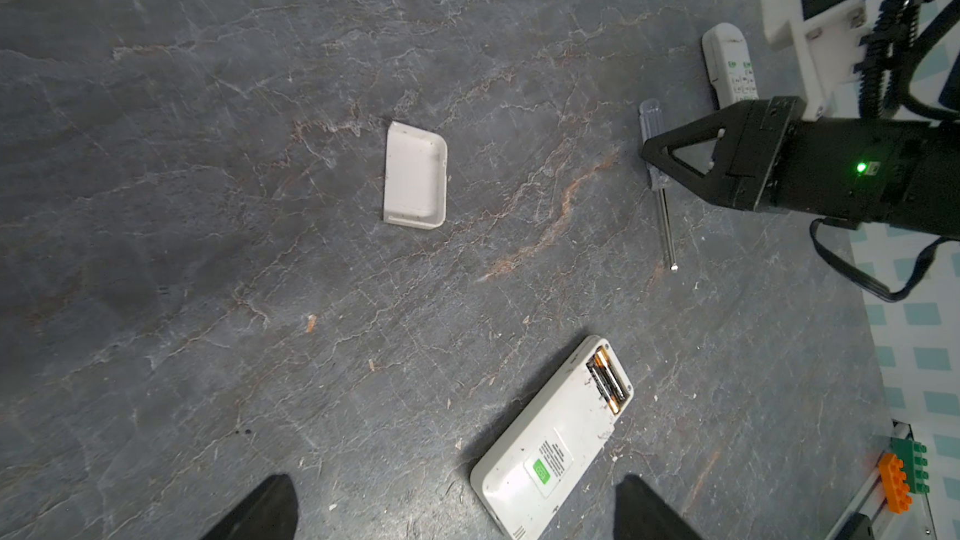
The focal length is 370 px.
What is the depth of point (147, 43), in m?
0.176
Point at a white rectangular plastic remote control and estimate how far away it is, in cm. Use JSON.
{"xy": [527, 474], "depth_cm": 22.7}
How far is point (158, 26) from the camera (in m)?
0.179
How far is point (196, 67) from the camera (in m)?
0.184
